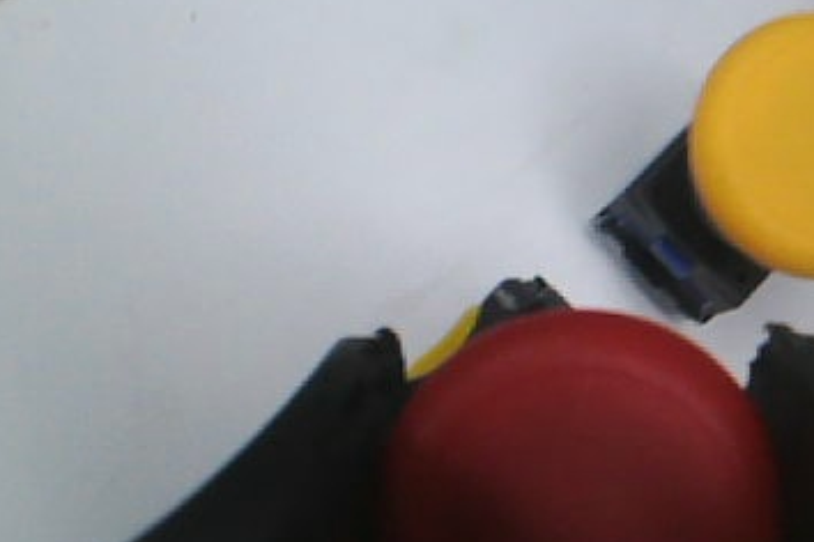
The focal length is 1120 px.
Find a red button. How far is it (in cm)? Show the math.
Position in the image: (582, 506)
Endpoints: (382, 531), (778, 531)
Apparent size = 778 - 382 = 396 px
Real size ≈ 3.7 cm
Distance = focal length × real size / apparent size = 1120 × 3.7 / 396 = 10.5 cm
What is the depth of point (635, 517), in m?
0.103
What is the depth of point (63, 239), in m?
0.211
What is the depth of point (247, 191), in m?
0.218
